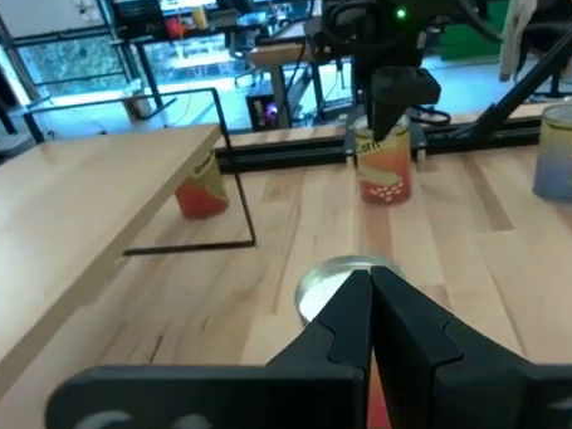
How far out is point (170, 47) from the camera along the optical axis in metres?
3.741

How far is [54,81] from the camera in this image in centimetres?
442.0

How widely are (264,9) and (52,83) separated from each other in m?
2.452

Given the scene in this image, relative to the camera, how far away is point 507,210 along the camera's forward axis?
44.2cm

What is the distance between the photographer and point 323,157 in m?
0.637

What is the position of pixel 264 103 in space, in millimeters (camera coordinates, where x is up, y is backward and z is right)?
(652, -2426, -119)

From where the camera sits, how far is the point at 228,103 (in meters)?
3.516

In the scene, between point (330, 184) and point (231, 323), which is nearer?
point (231, 323)

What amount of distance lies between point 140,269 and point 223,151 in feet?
0.920

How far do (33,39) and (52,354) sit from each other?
4.841m

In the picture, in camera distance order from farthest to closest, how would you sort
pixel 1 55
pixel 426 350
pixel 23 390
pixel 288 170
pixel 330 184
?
pixel 1 55 > pixel 288 170 > pixel 330 184 > pixel 23 390 > pixel 426 350

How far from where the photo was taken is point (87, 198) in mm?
294

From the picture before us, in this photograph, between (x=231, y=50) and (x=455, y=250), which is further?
(x=231, y=50)

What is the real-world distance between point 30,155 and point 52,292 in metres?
0.264

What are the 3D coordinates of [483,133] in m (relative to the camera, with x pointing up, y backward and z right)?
(0.121, -0.582, 0.297)

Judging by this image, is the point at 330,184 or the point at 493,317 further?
the point at 330,184

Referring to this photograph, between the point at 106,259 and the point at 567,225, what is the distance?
426 mm

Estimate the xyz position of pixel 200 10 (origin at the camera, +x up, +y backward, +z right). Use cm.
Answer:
(172.2, -351.6, -71.2)

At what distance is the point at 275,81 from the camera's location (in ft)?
6.118

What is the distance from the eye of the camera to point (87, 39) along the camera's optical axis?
417.7cm

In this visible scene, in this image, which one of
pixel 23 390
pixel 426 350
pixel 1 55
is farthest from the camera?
pixel 1 55

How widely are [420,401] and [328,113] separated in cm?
291.2

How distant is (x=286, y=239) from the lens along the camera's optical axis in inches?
18.81
